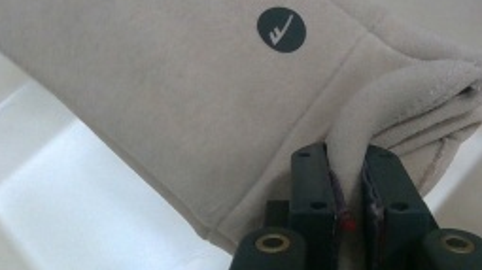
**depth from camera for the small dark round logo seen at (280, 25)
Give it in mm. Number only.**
142

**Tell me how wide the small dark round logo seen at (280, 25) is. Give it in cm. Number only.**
1.6

